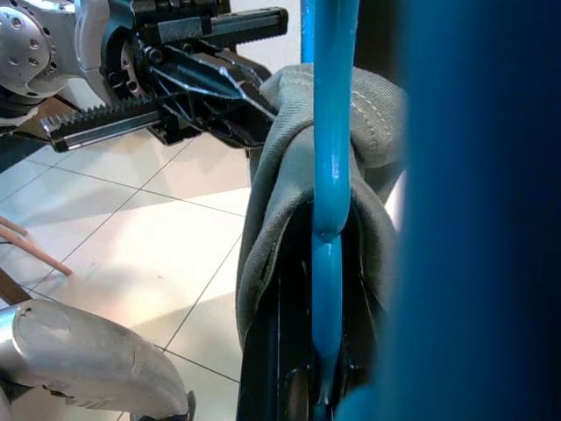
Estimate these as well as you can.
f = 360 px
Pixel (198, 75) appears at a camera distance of 13.1 centimeters.
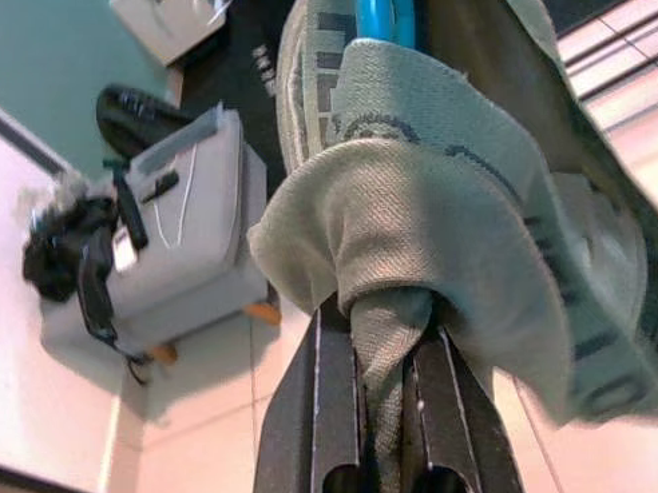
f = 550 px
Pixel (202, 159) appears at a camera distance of 114.0 centimeters.
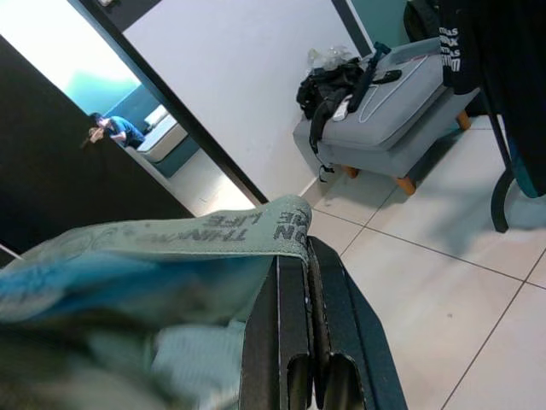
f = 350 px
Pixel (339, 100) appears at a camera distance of 113.4 centimeters.
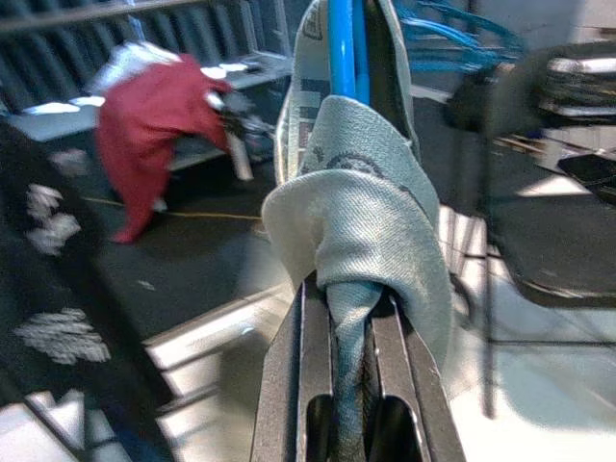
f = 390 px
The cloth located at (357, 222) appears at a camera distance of 8.5 centimeters.
